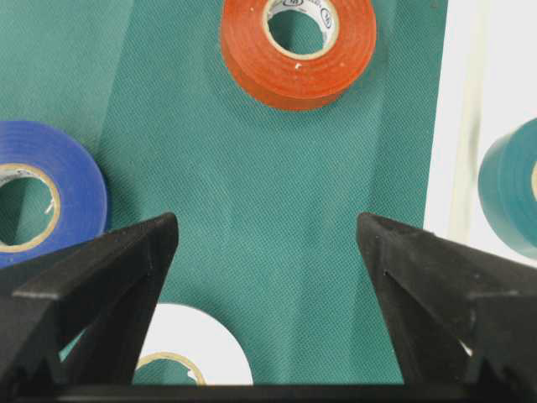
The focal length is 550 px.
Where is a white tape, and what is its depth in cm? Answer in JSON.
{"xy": [210, 345], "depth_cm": 22.9}
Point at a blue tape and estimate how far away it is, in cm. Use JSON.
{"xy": [75, 185], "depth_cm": 23.1}
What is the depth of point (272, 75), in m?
0.249
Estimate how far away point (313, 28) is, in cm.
27.6
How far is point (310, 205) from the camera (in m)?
0.263
